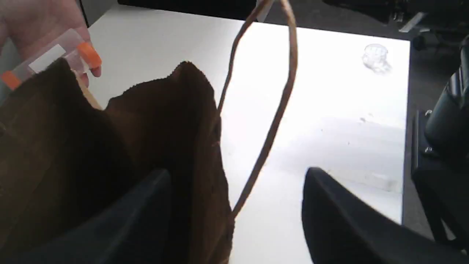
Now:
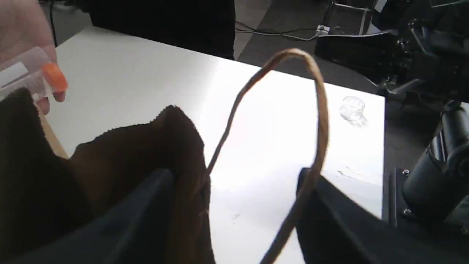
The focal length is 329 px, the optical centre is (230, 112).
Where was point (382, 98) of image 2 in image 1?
[407, 42]
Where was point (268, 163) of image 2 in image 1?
[290, 117]
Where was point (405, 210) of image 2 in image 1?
[426, 149]
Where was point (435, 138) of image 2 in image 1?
[454, 74]
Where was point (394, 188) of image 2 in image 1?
[416, 129]
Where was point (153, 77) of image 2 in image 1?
[177, 46]
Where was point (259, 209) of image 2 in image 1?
[284, 158]
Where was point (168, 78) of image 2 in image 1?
[191, 45]
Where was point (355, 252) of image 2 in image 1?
on the gripper
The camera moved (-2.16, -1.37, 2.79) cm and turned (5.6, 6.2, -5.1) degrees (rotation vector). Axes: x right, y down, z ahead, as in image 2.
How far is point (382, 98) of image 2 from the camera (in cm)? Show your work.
In image 1: (407, 42)
Lens distortion: small
Corrected for the turn = (407, 42) rotated by (-5.6, -6.2, 5.1) degrees = (365, 91)
Shift in x = 365 − 382 = -17 px
Pixels from centre = 365 − 230 = 135 px
Depth = (focal length × move right − pixels from centre × move ahead) ÷ shift = (329 × (-2.16) − 135 × 2.79) ÷ (-17) = (-710.64 − 376.65) ÷ (-17) = -1087.29 ÷ (-17) = 64.0 cm
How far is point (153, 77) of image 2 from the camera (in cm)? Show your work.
In image 1: (177, 46)
Lens distortion: small
Corrected for the turn = (177, 46) rotated by (-5.6, -6.2, 5.1) degrees = (146, 72)
Shift in x = 146 − 153 = -7 px, too small to triangulate
Depth ≈ 66.8 cm
